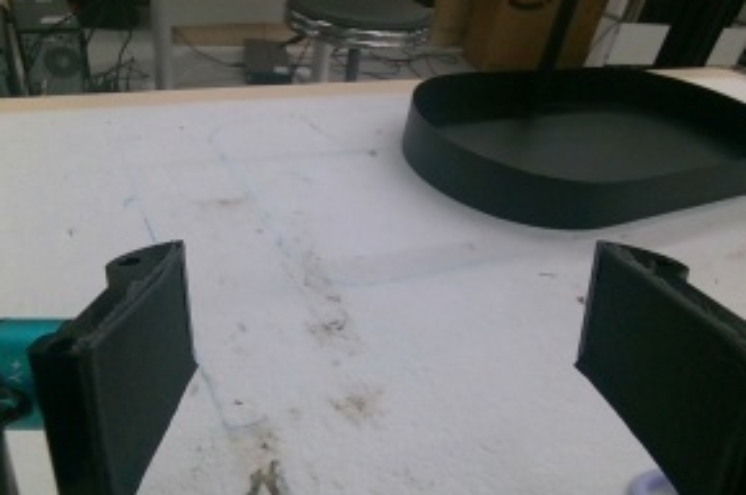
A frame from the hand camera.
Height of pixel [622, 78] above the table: 28 millimeters
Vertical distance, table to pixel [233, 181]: 0 millimeters
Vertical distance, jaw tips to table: 80 millimeters
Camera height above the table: 154 millimeters
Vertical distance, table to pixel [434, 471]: 0 millimeters
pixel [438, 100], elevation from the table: 19 millimeters
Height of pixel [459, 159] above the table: 25 millimeters
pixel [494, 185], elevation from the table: 19 millimeters
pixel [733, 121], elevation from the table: 21 millimeters
